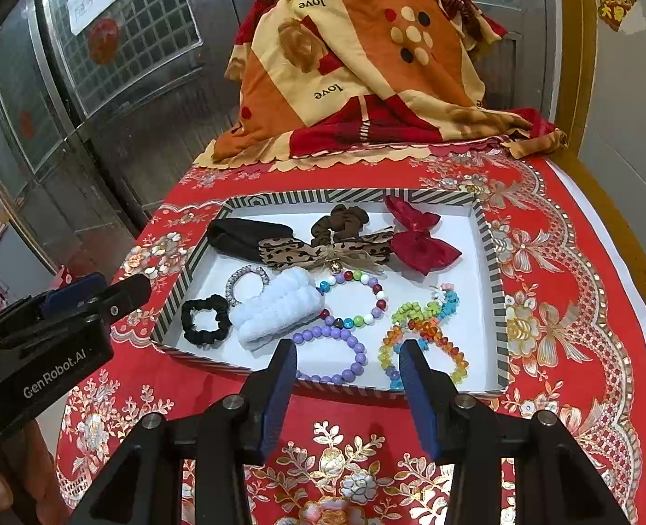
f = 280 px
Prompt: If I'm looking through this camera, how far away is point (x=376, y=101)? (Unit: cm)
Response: I'd say 48.9cm.

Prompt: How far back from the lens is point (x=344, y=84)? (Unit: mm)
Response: Estimated at 501mm.

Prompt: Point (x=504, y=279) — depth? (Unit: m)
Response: 0.252m.

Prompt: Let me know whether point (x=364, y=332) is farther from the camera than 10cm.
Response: Yes

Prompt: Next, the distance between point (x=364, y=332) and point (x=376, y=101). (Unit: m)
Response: Around 0.456m, point to point.

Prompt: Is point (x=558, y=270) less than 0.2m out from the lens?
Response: No

